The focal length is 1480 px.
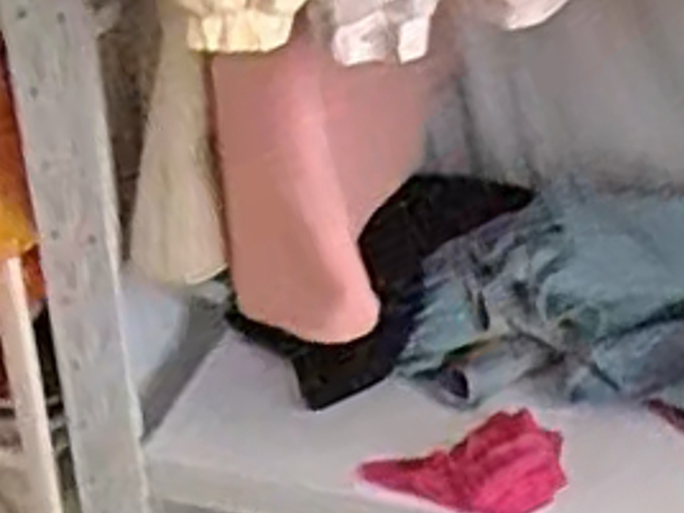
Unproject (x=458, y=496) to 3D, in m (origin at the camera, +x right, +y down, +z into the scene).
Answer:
(0.111, 0.228, 1.404)

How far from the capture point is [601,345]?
1530mm

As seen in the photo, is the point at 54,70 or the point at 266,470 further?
the point at 266,470

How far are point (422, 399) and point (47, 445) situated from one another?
37.1 cm

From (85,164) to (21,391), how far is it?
0.234m

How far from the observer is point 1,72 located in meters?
1.300

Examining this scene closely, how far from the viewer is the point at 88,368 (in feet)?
4.631

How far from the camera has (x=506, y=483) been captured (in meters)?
1.418

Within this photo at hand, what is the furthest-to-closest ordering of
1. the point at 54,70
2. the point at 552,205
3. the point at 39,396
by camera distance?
the point at 552,205 > the point at 39,396 > the point at 54,70

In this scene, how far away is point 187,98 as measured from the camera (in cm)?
135.6

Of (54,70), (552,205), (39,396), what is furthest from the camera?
(552,205)

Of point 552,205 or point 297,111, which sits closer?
point 297,111

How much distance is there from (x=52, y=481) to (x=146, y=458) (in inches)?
3.71

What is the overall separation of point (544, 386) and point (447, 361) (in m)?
0.108

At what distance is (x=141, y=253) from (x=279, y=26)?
397 mm

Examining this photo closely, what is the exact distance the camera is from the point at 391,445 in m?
1.453

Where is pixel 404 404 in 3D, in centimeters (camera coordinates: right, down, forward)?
(6.3, 14.9, 148.2)

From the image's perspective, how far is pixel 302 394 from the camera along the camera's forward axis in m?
1.527

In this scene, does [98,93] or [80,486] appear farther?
[80,486]

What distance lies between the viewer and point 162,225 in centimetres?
141.9

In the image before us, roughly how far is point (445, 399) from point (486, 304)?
0.116 m

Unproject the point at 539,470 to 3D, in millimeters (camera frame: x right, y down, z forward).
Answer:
(192, 208, 1427)

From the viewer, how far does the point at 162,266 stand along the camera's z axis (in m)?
1.415
